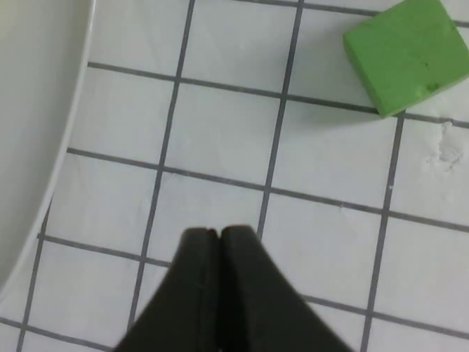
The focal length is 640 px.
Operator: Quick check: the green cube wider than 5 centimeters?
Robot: no
